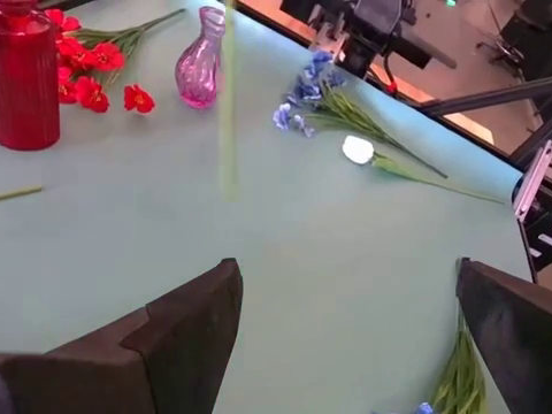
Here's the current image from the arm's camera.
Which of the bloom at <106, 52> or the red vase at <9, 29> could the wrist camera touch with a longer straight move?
The bloom

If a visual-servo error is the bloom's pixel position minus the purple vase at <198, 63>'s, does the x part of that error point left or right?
Left

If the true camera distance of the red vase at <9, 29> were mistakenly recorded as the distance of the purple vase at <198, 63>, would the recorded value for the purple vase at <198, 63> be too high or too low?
Too low

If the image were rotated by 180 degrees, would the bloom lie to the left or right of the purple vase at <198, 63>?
Right

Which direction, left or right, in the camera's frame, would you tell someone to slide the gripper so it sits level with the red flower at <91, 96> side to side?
Left

